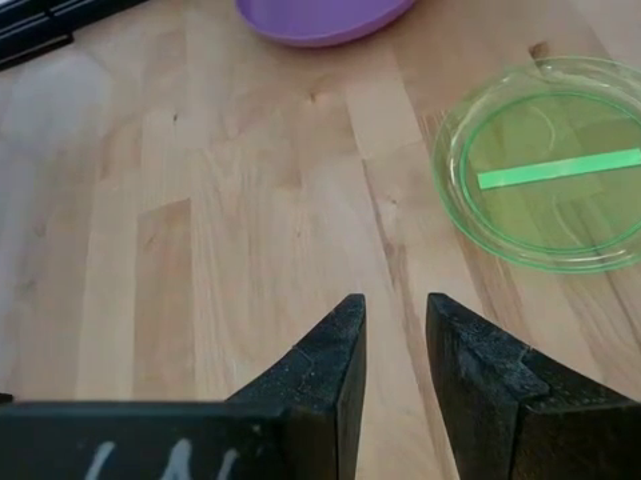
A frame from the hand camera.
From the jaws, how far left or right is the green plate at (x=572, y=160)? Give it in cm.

right by 12.6

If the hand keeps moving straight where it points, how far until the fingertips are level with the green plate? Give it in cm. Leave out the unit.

17.9

